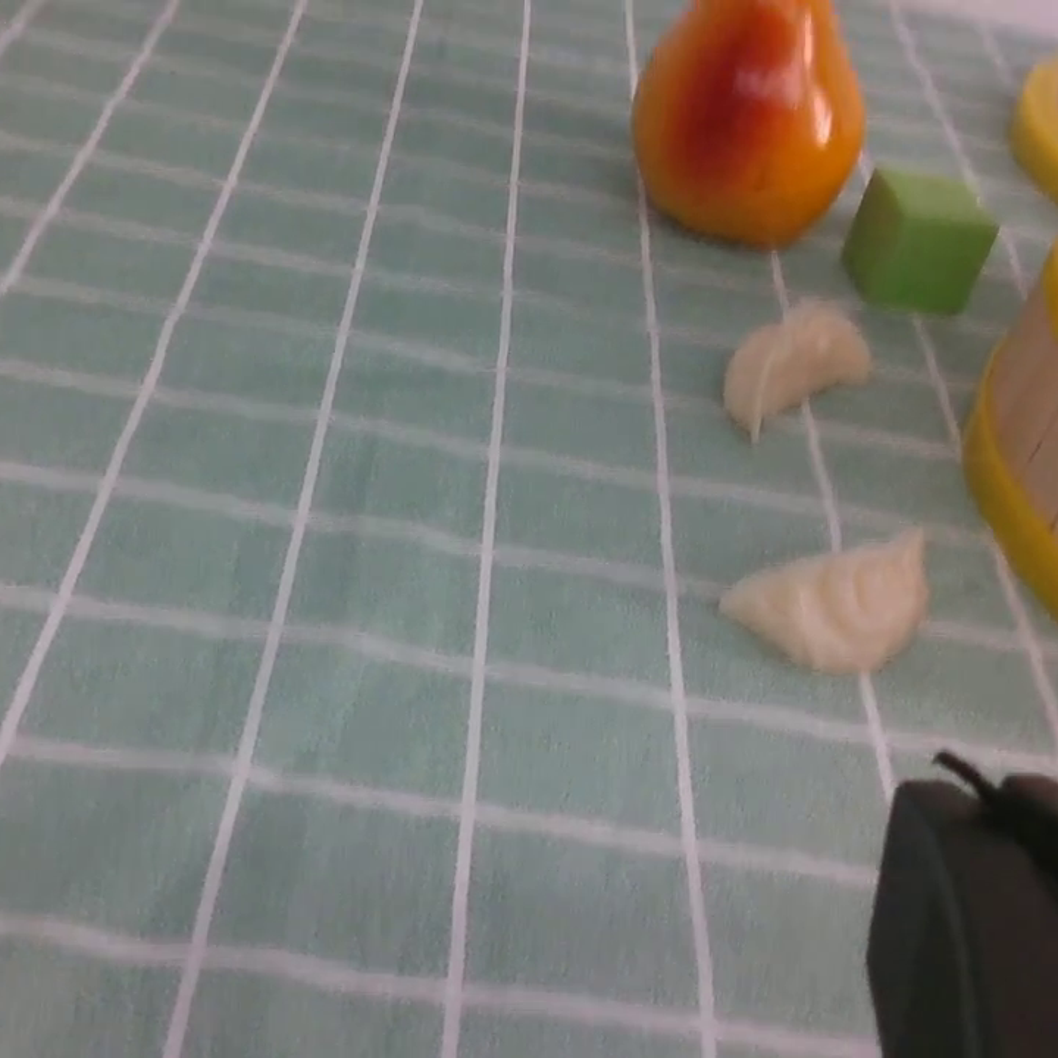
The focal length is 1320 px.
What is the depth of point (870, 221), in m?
0.46
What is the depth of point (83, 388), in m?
0.35
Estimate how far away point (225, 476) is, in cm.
33.6
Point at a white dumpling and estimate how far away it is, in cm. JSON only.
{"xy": [835, 607], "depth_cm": 32.7}
